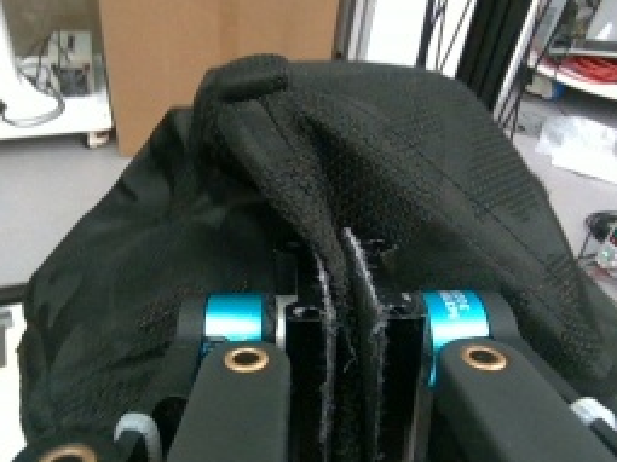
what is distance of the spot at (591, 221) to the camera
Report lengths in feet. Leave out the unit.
5.7
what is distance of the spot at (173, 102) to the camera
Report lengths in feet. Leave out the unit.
5.3
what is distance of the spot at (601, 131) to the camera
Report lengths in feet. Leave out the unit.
7.5
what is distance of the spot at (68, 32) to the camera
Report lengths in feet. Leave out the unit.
6.0
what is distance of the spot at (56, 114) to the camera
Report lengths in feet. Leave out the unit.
5.4
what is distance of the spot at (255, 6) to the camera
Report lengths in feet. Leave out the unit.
5.1
